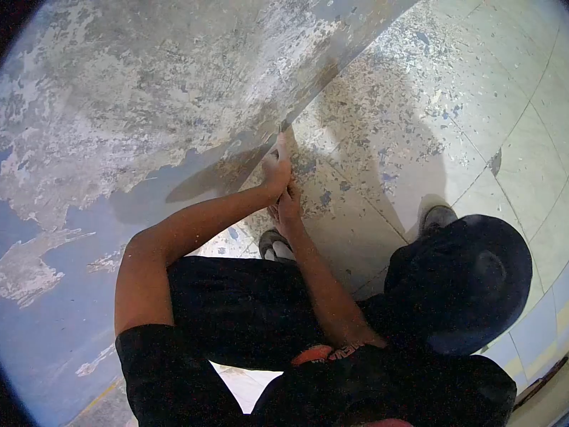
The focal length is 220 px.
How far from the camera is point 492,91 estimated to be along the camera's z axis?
30.2 centimetres

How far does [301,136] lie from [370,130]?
0.168 meters

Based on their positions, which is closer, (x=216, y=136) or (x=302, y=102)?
(x=216, y=136)

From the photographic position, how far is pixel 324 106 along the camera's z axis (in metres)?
0.479

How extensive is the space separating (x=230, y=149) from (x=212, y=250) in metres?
0.398

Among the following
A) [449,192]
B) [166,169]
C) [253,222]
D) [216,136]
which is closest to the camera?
[166,169]

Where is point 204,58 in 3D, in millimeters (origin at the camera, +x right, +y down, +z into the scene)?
(-93, -171, 188)

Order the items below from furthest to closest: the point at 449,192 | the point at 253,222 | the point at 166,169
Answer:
the point at 253,222 > the point at 449,192 > the point at 166,169

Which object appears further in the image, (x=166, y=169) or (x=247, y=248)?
(x=247, y=248)

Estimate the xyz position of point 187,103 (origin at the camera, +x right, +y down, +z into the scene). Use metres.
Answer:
(-0.122, -0.135, 0.228)

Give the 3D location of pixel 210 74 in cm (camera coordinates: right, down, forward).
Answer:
(-9.3, -16.7, 21.5)

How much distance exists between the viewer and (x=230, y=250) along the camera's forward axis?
0.661m

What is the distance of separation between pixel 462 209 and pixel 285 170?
442 millimetres

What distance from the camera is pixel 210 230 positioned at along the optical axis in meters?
0.307

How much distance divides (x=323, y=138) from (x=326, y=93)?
11.7cm

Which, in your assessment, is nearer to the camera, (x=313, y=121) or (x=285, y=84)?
(x=285, y=84)

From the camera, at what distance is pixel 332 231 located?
1.755 ft

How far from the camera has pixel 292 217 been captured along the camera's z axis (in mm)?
444

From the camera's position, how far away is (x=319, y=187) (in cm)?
52.7

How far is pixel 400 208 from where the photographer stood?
0.465 m

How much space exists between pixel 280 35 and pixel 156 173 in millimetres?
261

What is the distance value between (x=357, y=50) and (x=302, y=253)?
491 millimetres

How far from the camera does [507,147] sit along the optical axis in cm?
32.1
